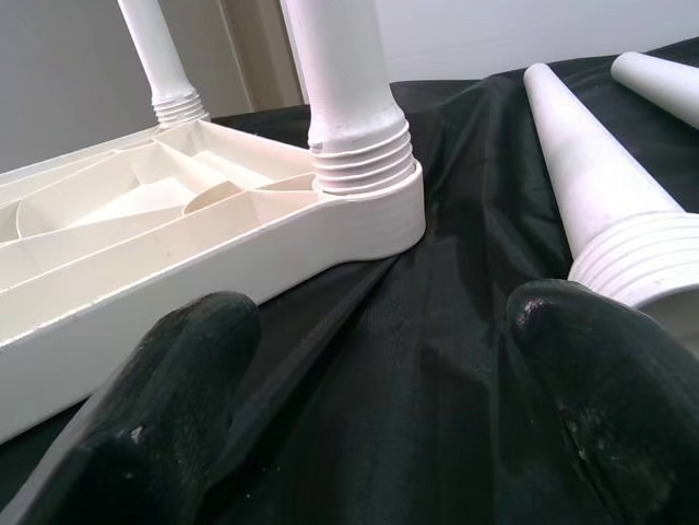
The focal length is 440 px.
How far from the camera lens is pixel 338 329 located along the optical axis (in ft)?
0.519

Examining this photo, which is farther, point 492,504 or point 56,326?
point 56,326

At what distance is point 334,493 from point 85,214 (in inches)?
12.39

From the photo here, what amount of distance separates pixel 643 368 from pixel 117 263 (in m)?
0.192

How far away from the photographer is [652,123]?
0.289 m

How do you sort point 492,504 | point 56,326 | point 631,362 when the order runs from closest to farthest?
1. point 631,362
2. point 492,504
3. point 56,326

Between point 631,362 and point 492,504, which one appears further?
point 492,504

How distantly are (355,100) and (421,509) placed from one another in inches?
5.52

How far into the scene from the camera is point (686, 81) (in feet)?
0.875

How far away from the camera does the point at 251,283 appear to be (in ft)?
0.576

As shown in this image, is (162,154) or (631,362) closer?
(631,362)

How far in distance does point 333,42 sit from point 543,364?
13.6 cm

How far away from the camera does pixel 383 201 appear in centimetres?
18.1

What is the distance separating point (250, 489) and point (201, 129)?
351 mm

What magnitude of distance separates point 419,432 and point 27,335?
0.125m

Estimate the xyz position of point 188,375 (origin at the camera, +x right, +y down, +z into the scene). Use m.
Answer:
(-0.024, 0.018, 0.068)

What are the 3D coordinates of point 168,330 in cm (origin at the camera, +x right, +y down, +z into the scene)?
(-3.0, 1.2, 7.4)

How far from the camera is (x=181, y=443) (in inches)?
2.52

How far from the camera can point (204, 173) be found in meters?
0.303

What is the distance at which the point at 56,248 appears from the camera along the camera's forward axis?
0.746ft

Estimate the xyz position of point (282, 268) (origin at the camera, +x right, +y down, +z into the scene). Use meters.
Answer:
(-0.027, 0.005, 0.180)

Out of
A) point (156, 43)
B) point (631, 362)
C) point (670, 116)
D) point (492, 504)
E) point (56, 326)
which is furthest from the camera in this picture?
point (156, 43)

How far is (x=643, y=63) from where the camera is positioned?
34.1 centimetres
